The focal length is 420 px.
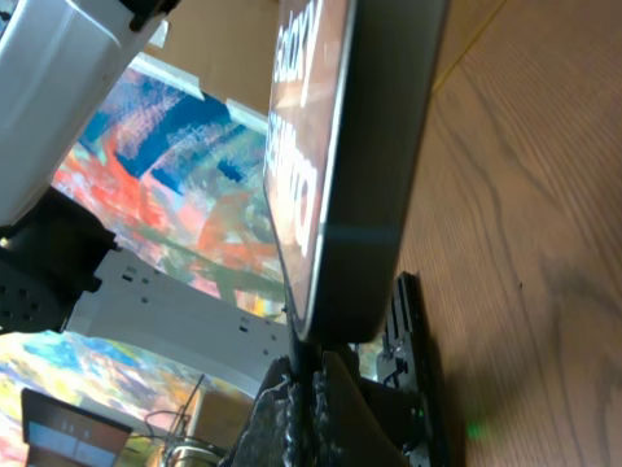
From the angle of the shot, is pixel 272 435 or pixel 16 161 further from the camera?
pixel 16 161

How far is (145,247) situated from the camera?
1085mm

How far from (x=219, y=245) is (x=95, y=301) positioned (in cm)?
76.6

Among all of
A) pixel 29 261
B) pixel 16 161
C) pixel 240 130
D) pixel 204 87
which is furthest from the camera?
pixel 240 130

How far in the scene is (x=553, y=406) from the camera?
1.088 feet

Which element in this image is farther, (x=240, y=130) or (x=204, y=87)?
(x=240, y=130)

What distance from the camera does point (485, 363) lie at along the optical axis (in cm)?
41.1

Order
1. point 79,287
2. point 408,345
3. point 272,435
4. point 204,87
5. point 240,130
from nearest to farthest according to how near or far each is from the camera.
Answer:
point 272,435
point 79,287
point 408,345
point 204,87
point 240,130

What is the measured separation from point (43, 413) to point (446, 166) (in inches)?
56.64

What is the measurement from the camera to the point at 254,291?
3.800 feet

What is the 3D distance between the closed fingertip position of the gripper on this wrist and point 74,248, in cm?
28.2

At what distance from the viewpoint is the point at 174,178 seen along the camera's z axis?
949 millimetres

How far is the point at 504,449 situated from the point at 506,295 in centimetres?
14.1

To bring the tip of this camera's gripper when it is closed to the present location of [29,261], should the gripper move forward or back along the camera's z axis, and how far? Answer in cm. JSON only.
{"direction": "forward", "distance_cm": 18.4}

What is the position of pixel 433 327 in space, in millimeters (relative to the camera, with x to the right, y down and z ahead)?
(145, 111, 504)

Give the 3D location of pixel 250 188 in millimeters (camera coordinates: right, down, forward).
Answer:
(-138, -102, 957)

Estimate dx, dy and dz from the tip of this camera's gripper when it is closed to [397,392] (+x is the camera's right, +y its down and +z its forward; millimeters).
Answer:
(91, 127, 336)

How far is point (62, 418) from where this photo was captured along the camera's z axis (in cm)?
132.8

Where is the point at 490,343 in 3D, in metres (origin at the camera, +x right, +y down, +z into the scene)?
(0.174, 0.106, 0.415)

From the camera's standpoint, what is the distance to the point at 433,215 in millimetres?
605

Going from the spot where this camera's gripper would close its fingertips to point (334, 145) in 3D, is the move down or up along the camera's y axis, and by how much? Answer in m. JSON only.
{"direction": "up", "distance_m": 0.042}

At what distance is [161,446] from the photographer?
1554 mm

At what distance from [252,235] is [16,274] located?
30.64 inches

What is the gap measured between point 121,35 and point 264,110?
0.623 meters

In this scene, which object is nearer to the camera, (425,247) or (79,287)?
(79,287)

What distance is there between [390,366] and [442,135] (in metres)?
0.382

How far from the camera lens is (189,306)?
344mm
